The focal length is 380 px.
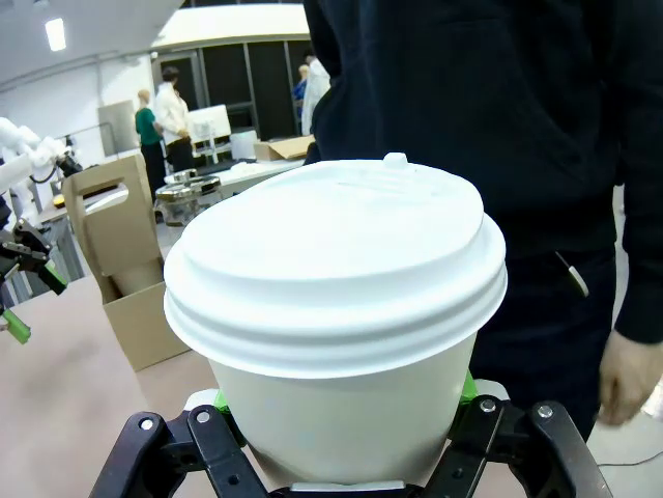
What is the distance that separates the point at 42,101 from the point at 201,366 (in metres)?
6.366

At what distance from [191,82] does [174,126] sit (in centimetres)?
230.1

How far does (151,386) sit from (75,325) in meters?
0.255

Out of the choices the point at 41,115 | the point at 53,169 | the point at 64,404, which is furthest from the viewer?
the point at 41,115

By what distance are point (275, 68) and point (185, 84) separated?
1554 mm

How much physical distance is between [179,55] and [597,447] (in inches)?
260.19

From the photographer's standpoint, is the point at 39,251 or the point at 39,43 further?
the point at 39,43

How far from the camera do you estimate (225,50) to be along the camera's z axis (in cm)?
542.2

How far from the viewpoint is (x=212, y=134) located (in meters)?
4.521

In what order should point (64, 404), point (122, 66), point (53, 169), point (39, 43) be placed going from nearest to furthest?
1. point (64, 404)
2. point (53, 169)
3. point (39, 43)
4. point (122, 66)

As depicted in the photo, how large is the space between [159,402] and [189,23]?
6.428m

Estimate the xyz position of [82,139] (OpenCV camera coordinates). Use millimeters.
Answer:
(-3943, -1853, 4886)

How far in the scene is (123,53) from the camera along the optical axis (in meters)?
4.854

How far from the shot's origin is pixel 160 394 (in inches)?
13.56

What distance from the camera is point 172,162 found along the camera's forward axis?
3.852 meters

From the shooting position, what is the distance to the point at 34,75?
13.275 feet

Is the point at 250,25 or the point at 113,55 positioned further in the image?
the point at 250,25

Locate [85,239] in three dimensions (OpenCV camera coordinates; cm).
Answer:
(-28.2, -2.0, 37.0)

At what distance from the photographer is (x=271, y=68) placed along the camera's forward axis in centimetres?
589.3

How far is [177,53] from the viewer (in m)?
5.093

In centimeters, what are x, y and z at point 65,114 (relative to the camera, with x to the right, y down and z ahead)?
(-416.7, -222.6, 460.0)

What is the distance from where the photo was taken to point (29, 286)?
1708 millimetres

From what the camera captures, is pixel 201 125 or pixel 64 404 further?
pixel 201 125
